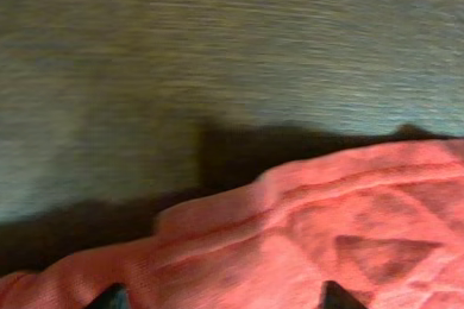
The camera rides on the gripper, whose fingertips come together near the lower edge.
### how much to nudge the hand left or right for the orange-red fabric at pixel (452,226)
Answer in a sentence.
The lateral move that lines the hand up with the orange-red fabric at pixel (452,226) is 8.1 cm right.

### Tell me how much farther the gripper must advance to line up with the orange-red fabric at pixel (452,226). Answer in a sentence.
Along the tool axis, the orange-red fabric at pixel (452,226) sits beyond the tool tip by 4.2 cm.

